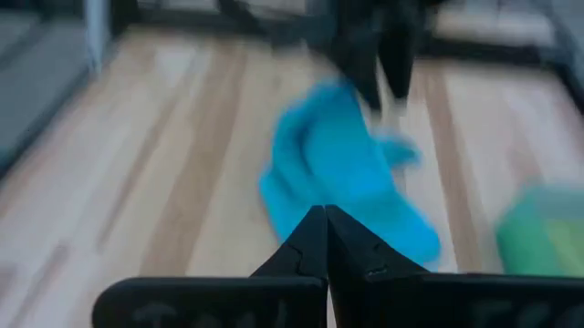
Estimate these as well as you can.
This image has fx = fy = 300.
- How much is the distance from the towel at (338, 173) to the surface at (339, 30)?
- 15.5 centimetres
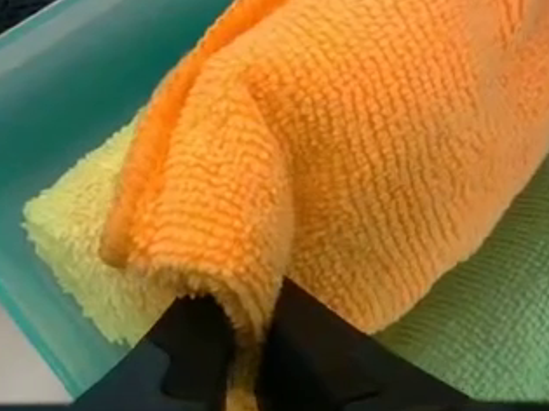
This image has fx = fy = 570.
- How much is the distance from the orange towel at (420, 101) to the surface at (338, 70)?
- 1.6 centimetres
